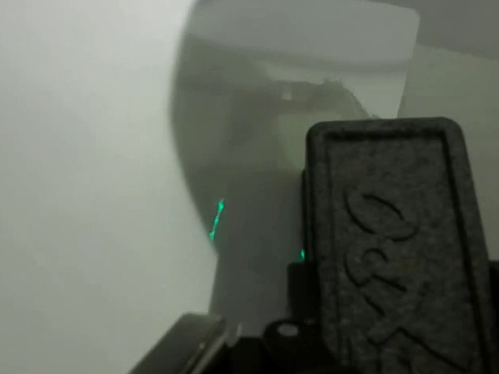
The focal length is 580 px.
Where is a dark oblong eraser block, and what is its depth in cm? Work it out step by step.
Position in the image: (395, 239)
Edges: (318, 290), (487, 257)
Size in pixels = sqrt((487 - 318)^2 + (290 - 257)^2) = 172 px
True size ≈ 4.7 cm
Depth = focal length * true size / size in pixels = 580 * 4.7 / 172 = 15.8 cm
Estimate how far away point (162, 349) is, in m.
0.115
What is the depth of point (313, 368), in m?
0.103
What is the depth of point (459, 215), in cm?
16.3
